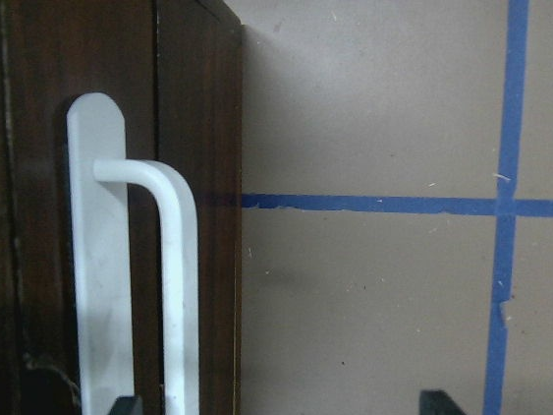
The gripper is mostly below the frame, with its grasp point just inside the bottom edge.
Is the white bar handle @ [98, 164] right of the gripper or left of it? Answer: Relative to the end effector, the white bar handle @ [98, 164] falls on the left.
